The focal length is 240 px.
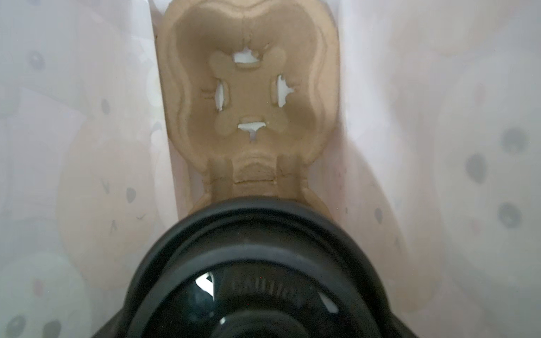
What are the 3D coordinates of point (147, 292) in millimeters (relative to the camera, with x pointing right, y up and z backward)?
(-40, -38, -74)

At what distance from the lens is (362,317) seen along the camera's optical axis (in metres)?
0.067

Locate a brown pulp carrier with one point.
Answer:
(247, 96)

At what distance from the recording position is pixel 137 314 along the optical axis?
2.55 inches

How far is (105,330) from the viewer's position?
0.068 meters

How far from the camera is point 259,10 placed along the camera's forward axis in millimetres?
132

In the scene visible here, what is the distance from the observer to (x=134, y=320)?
64 millimetres

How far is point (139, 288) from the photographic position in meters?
0.073

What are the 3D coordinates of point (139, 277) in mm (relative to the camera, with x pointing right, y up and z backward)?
(-42, -33, -73)

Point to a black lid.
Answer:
[251,260]

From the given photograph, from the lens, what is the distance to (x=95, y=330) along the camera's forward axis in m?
0.117

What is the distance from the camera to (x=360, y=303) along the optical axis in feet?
0.222
